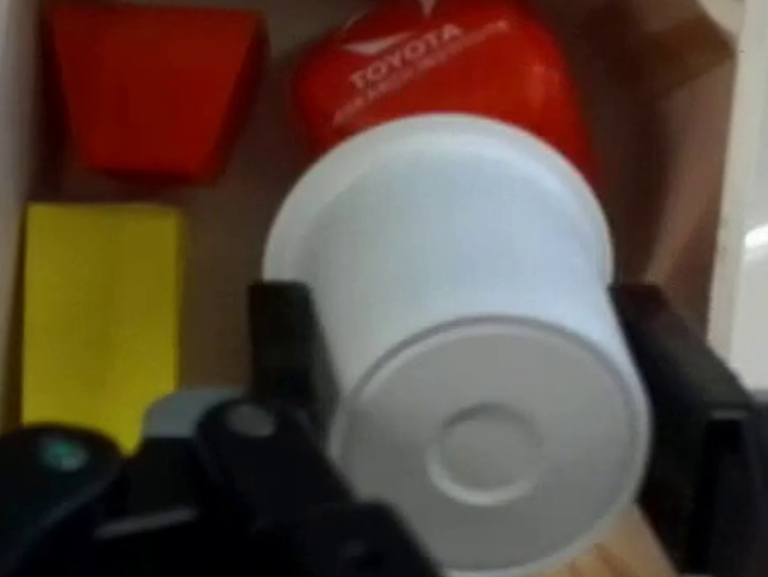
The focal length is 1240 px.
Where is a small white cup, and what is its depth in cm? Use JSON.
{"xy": [443, 240], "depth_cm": 14.9}
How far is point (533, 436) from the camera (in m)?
0.14
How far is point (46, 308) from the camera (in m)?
0.24
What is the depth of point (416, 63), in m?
0.22
